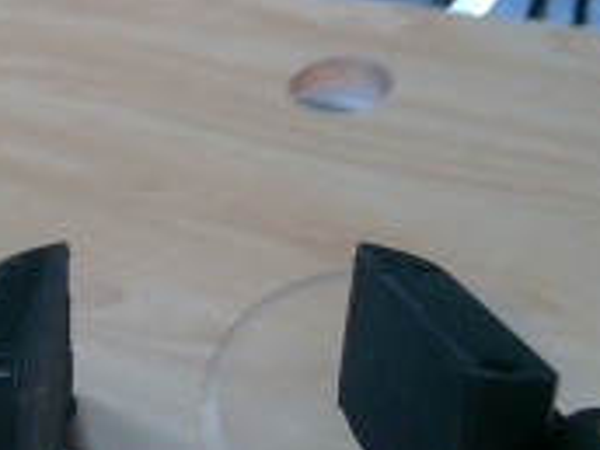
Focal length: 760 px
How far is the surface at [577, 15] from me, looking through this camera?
124.4 centimetres
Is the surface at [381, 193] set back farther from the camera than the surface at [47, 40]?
no
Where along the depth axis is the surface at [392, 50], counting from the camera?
41.5 centimetres
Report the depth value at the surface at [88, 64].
41.5 centimetres
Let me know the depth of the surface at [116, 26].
44.4 centimetres
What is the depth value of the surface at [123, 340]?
27.3 centimetres
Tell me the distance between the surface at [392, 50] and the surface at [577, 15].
92.6 centimetres
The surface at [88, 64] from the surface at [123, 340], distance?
20.1 centimetres
